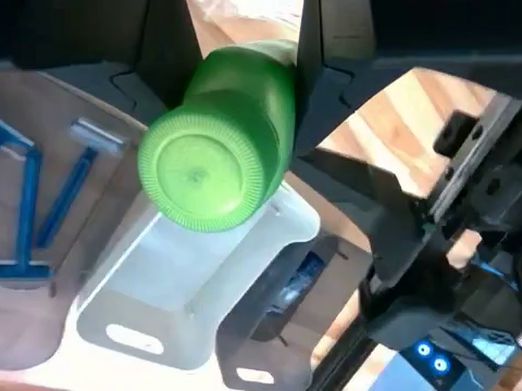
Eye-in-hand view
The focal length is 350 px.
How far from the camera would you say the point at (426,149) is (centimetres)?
48.4
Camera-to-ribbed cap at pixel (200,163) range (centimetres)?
6.5
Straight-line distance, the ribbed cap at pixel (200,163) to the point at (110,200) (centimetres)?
28.3
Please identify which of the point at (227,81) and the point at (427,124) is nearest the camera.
point at (227,81)
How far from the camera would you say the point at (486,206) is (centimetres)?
13.0
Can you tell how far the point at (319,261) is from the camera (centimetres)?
44.3
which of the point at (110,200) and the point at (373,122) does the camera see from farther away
point at (373,122)
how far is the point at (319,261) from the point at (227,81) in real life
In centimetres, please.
39.0
